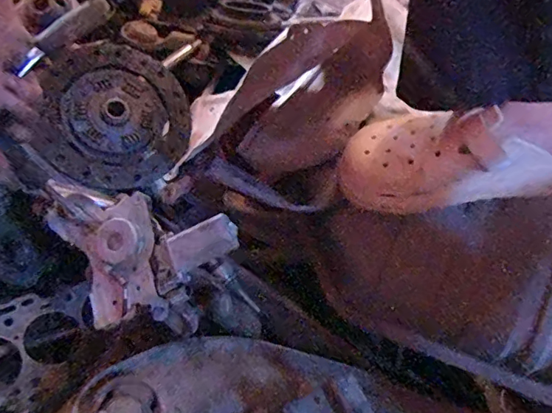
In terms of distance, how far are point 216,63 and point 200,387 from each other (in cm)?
50.9

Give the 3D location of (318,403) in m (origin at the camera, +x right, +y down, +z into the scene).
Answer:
(0.040, 0.187, 0.448)

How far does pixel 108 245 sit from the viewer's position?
0.48 meters

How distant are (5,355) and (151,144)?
30.1 centimetres

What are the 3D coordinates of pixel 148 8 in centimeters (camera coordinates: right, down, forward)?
(-20.5, -31.9, 75.8)

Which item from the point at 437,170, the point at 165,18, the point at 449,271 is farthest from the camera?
the point at 165,18

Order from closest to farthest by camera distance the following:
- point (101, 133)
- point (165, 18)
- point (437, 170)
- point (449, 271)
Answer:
point (437, 170), point (449, 271), point (101, 133), point (165, 18)

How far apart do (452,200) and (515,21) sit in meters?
0.17

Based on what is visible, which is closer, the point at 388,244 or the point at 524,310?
the point at 524,310

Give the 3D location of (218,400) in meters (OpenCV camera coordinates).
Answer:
(-0.058, 0.197, 0.478)

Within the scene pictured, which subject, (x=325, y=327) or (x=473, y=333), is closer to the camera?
(x=473, y=333)

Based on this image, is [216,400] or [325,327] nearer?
[216,400]

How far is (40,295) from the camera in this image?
60.7 centimetres

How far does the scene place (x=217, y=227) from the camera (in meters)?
0.47

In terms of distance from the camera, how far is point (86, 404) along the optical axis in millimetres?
459

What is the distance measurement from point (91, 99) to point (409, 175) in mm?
382

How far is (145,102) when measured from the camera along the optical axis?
1.938ft

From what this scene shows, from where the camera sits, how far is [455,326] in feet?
1.60

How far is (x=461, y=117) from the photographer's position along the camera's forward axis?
0.43m

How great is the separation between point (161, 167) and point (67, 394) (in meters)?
0.29

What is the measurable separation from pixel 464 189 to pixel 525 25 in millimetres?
152

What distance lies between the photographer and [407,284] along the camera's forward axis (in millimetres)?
512

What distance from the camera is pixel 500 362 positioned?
1.516 feet
